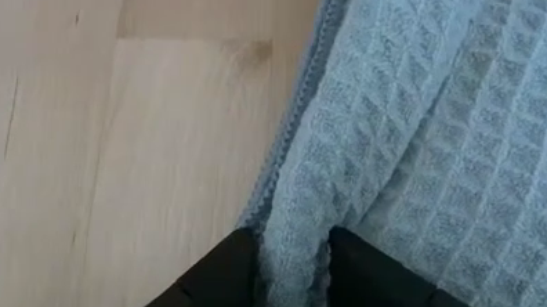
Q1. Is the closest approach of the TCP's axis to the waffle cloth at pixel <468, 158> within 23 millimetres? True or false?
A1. false

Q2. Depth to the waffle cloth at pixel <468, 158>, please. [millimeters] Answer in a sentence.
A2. The camera sees the waffle cloth at pixel <468, 158> at a depth of 104 millimetres.

